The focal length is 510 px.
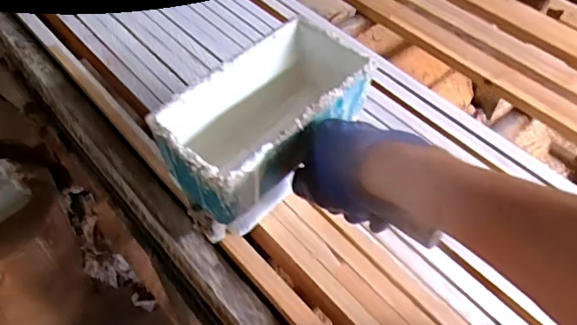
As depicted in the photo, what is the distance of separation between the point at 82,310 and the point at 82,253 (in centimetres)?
16.2

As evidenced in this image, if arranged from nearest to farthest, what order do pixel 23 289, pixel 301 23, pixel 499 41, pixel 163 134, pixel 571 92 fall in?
pixel 163 134 → pixel 301 23 → pixel 571 92 → pixel 499 41 → pixel 23 289

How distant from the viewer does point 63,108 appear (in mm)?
672

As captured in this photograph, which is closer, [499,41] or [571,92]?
[571,92]

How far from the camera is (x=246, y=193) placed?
16.15 inches

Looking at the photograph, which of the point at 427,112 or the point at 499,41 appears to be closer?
the point at 427,112

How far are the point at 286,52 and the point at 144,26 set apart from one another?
35.2 cm

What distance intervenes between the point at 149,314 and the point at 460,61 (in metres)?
0.994

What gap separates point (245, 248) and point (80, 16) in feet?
1.612

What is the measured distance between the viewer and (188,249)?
1.729 ft

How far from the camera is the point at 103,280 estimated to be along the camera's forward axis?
130.5 centimetres

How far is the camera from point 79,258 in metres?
1.252

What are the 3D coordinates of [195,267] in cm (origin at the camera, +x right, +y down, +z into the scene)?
(-9.6, 10.7, 51.8)

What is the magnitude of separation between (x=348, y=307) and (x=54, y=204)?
0.892 meters

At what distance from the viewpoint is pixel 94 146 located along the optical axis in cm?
63.5

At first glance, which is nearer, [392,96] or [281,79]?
[281,79]

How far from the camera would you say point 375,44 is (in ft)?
3.900

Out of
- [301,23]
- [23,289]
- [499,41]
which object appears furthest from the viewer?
[23,289]

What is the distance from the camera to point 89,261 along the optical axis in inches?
50.25

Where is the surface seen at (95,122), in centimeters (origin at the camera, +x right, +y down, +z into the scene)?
(-24.7, -5.2, 64.6)

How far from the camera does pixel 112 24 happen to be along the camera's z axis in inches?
29.73

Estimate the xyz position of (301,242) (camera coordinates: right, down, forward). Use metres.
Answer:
(0.014, 0.081, 0.514)

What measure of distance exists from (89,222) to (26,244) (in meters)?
0.186
